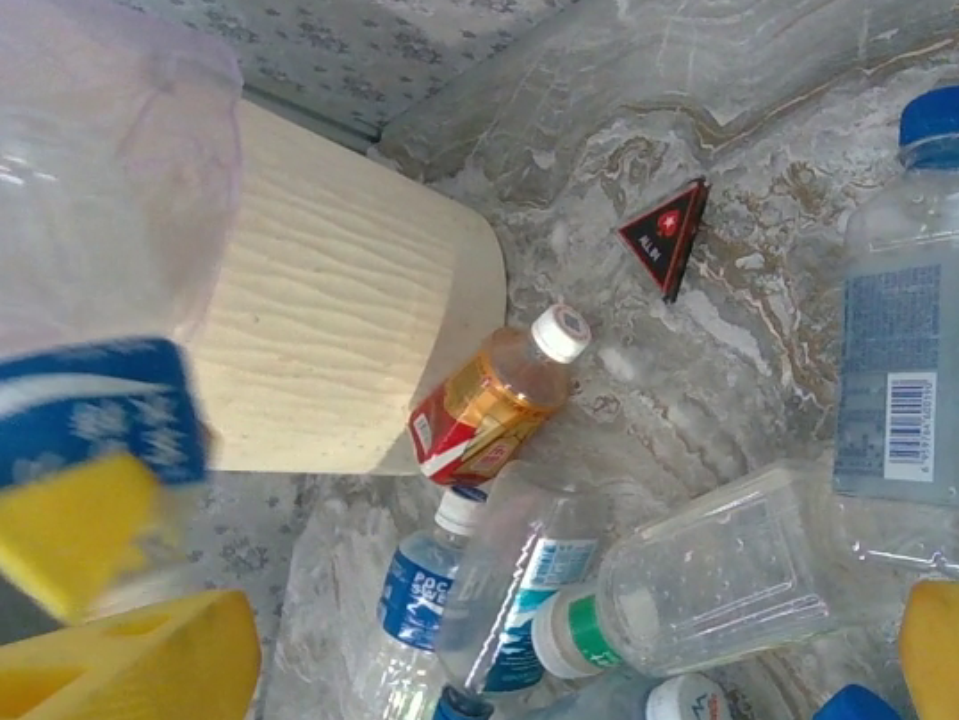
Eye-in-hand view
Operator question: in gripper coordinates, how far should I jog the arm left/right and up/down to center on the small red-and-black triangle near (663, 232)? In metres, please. It's 0.049 m right and 0.027 m down.
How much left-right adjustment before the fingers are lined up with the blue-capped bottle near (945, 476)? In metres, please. Roughly 0.106 m right.
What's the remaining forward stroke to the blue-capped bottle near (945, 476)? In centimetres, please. Approximately 9.4 cm.
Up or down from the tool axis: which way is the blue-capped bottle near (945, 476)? Move the gripper down.
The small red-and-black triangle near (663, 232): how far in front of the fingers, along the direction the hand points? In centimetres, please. Looks like 29.9 cm.
